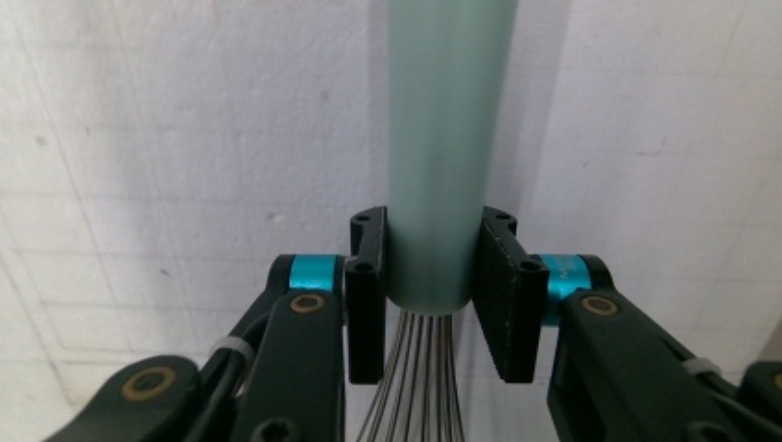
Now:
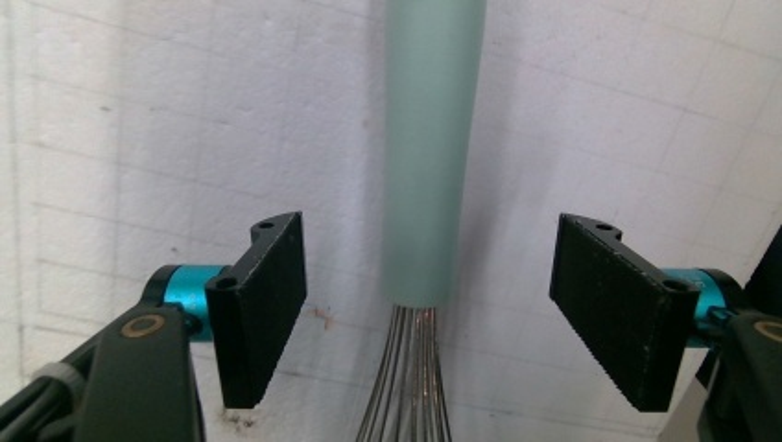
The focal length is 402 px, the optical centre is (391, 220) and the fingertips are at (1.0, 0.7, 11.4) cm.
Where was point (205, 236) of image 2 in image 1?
[189, 253]
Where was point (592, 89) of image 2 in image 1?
out of view
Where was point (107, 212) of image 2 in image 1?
[86, 246]
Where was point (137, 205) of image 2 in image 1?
[111, 233]
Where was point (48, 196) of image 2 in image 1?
[25, 241]
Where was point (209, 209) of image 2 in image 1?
[184, 224]
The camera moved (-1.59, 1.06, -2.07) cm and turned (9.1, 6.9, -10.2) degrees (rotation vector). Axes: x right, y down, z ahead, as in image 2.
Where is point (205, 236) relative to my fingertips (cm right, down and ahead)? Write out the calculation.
Same point in image 1: (189, 253)
Lens distortion: small
With the camera's turn undone = (189, 253) rotated by (-9.1, -6.9, 10.2) degrees = (110, 278)
Disparity in x = 110 - 205 = -95 px
Pixels from centre = 110 - 391 = -281 px
Depth = (focal length * move right - pixels from centre * move ahead) / disparity = (402 * (-1.59) - (-281) * (-2.07)) / (-95) = (-639.18 - 581.67) / (-95) = -1220.85 / (-95) = 12.9 cm
Right of the camera = (x - centre x) * depth / focal length = (205 - 391) * 12.9 / 402 = -6.0 cm
Down from the camera = (y - centre y) * depth / focal length = (236 - 220) * 12.9 / 402 = 0.5 cm
Offset = (right, down, depth) - fingertips = (-6.0, 0.5, 12.9) - (1.0, 0.7, 11.4) = (-7.0, -0.2, 1.5) cm
Between the fingers? no
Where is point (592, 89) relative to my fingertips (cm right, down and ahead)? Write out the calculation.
Same point in image 1: out of view, so can't triangulate
Depth by eye ≈ 12.0 cm
Right of the camera = (x - centre x) * depth / focal length = (592 - 391) * 12.0 / 402 = 6.0 cm
Down from the camera = (y - centre y) * depth / focal length = (89 - 220) * 12.0 / 402 = -3.9 cm
Offset = (right, down, depth) - fingertips = (6.0, -3.9, 12.0) - (1.0, 0.7, 11.4) = (5.0, -4.6, 0.6) cm
Between the fingers? no
